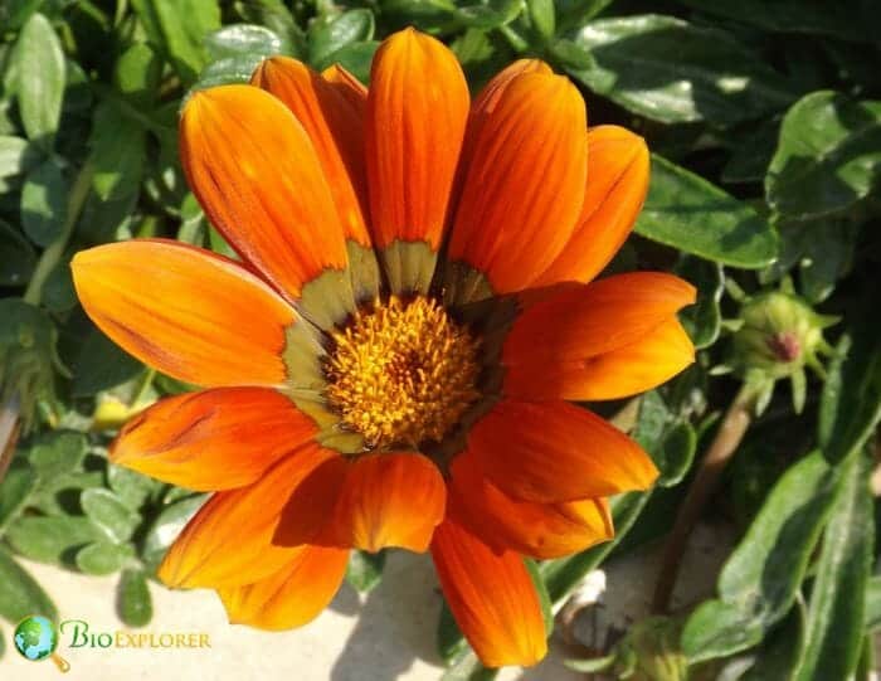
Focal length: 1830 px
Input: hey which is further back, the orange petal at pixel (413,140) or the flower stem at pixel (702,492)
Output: The flower stem
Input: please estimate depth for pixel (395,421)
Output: 23.6 cm
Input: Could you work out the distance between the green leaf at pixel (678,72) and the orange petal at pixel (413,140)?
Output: 6.1 cm
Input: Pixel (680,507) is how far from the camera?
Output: 27.1 cm
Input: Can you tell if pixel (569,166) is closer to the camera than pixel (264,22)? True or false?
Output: True
